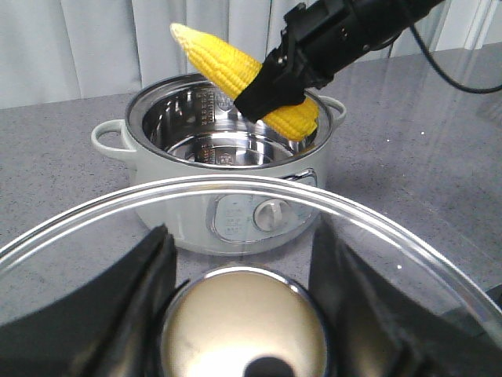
Q: Confirm or deny: the round knob seen at (272, 214) is wider than 7 centimetres. (yes/no)
A: no
Q: the depth at the corn? Say it as you would aloud.
A: thirty-nine centimetres
Q: Find the depth of the pot handle seen at (118, 125). Say it as you would aloud.
A: forty-four centimetres
